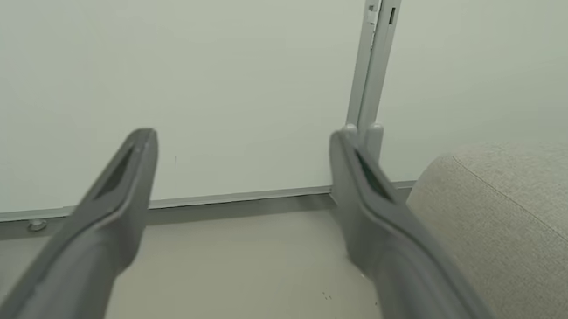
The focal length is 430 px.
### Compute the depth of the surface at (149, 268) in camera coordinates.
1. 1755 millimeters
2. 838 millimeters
2

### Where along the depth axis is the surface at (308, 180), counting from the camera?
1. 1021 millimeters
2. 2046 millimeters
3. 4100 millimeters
1

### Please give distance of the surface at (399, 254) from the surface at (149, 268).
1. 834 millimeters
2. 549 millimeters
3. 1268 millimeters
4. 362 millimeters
1

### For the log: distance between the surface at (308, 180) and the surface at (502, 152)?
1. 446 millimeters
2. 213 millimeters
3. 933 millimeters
1

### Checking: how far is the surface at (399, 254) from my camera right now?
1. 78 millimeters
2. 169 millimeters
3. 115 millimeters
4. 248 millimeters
1

